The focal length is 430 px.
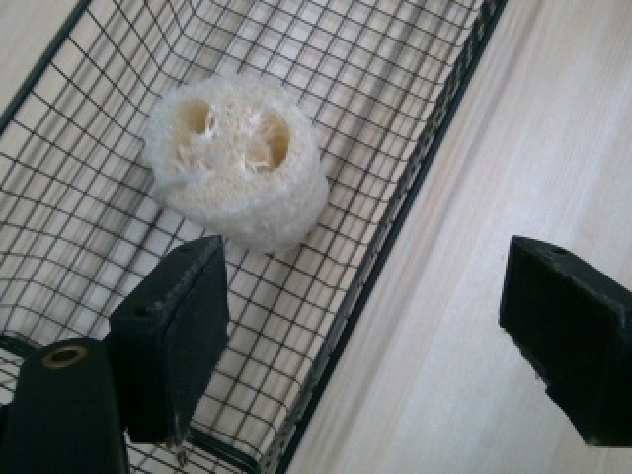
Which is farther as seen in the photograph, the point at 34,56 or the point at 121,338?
the point at 34,56

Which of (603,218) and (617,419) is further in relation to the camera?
(603,218)

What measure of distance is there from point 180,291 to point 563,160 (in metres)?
0.242

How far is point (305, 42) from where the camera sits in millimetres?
247

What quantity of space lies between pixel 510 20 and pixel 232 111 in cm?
19.6

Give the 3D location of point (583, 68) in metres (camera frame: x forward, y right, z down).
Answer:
(0.252, 0.161, -0.102)

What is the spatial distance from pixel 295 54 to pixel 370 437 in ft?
0.699

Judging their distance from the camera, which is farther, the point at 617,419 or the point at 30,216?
the point at 30,216

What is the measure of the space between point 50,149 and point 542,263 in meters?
0.244

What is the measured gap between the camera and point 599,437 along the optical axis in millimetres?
69

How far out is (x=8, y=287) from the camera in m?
0.222

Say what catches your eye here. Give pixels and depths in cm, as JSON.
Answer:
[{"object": "loofah", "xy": [236, 160], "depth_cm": 15.3}]

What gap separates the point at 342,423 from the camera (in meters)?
0.217

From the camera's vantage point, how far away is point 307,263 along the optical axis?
229mm

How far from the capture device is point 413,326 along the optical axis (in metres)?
0.226

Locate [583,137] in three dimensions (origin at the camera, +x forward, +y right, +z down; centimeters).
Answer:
(24.5, 15.7, -5.8)

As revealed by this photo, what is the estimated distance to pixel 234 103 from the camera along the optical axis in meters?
0.160

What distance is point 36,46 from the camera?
0.799 ft
